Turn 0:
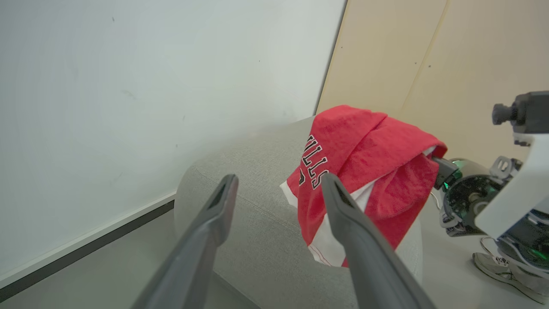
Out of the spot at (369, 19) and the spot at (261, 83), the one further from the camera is the spot at (369, 19).
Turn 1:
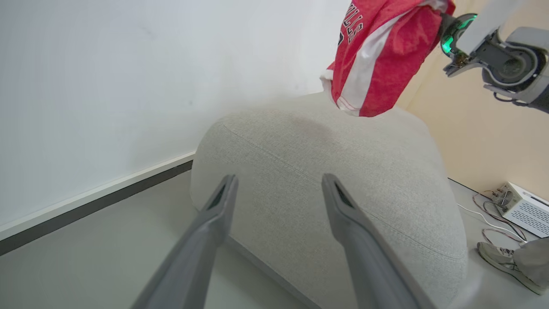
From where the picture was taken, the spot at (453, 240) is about 0.321 m away.
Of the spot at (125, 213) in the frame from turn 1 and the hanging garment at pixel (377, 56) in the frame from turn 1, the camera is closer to the hanging garment at pixel (377, 56) in the frame from turn 1.
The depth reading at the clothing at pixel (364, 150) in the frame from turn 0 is 0.188 m.
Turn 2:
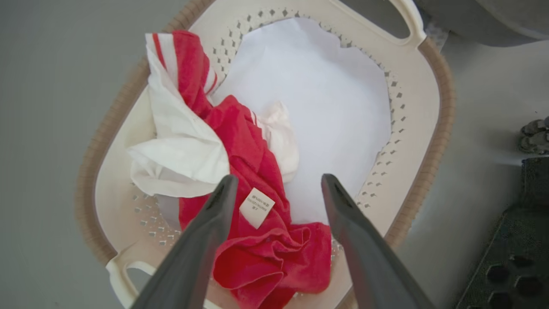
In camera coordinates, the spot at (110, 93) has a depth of 0.296 m.
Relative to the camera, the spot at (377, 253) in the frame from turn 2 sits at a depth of 0.063 m.
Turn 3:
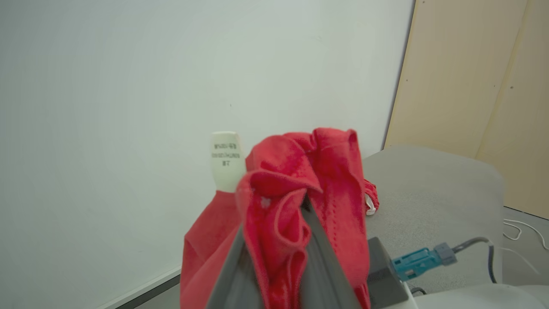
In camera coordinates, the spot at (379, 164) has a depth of 0.890 m.
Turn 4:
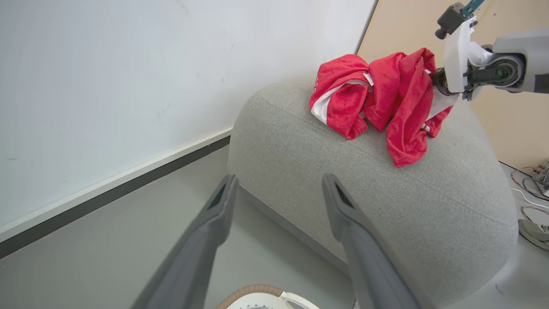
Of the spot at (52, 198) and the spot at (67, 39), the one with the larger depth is the spot at (52, 198).
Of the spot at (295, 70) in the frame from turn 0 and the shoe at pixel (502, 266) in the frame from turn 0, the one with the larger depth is the spot at (295, 70) in the frame from turn 0.
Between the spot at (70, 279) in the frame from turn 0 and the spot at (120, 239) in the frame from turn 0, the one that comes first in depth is the spot at (70, 279) in the frame from turn 0.
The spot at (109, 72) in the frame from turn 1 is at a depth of 0.402 m.
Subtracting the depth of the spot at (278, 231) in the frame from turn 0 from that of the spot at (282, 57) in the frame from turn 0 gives 0.632 m.
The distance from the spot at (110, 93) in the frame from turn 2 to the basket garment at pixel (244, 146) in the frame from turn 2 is 0.248 m.
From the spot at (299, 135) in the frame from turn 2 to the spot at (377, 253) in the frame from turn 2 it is 0.194 m.
